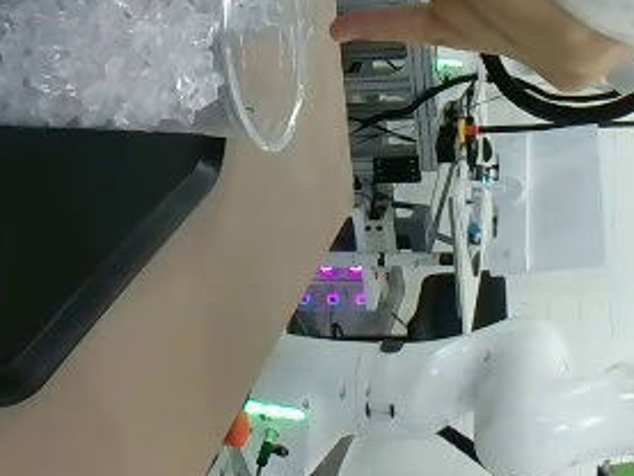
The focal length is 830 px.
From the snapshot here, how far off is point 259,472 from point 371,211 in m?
1.92

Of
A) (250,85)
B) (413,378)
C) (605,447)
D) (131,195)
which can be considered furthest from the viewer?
(413,378)

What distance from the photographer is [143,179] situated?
526mm

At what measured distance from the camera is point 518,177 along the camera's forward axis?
103.57 inches

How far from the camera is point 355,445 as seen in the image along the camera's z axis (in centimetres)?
351.8

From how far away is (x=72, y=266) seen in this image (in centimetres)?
44.9

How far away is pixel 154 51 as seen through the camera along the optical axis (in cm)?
30.1

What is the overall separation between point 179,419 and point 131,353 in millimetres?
89

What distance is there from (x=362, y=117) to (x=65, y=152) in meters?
2.15

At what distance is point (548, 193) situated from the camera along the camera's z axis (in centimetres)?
254.6

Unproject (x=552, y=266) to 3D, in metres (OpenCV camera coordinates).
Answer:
(0.693, 0.084, 2.369)

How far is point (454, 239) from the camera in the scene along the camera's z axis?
260.1 cm

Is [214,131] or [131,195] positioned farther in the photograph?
[131,195]

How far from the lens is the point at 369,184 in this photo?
2741 mm

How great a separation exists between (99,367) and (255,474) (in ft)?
1.74

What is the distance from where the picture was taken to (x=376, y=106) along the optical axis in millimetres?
2529

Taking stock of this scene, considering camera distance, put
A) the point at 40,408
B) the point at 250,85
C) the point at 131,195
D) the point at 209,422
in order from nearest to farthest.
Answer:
the point at 250,85 → the point at 40,408 → the point at 131,195 → the point at 209,422

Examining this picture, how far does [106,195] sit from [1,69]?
163 millimetres

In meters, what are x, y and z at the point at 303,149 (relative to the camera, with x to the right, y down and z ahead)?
(-0.014, -0.091, 0.848)

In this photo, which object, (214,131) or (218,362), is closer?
(214,131)

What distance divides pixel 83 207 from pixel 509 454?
551 millimetres

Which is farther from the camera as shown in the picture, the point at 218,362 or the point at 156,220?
the point at 218,362

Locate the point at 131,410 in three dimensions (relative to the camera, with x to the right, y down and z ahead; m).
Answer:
(-0.120, 0.110, 0.515)
